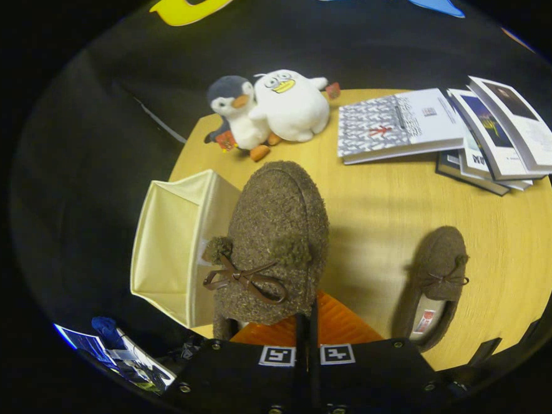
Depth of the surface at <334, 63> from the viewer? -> 39.9 cm
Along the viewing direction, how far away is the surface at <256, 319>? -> 9.6 cm
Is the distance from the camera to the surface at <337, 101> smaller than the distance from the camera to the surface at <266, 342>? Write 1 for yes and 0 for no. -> 0
